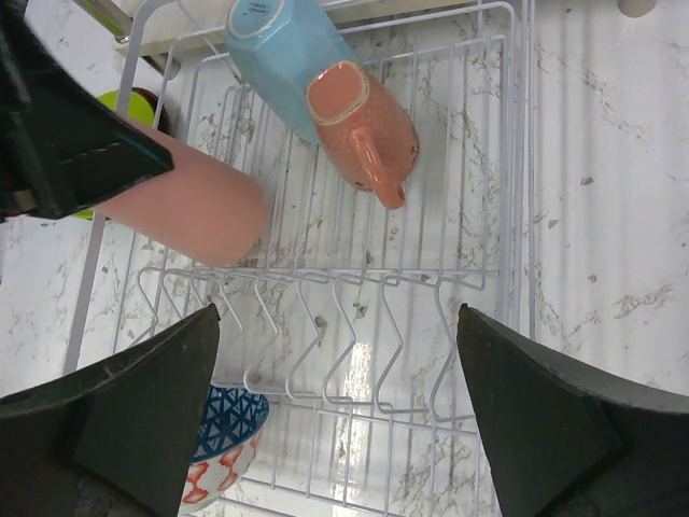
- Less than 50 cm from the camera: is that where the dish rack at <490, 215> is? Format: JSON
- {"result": true}
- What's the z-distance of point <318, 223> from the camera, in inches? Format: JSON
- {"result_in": 14.9}
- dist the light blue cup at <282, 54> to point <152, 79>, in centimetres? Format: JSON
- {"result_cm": 29.6}
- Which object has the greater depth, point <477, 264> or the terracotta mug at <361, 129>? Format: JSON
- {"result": "point <477, 264>"}
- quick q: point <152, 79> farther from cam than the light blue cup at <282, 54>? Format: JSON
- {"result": true}
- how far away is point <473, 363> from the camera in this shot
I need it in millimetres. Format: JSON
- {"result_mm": 132}
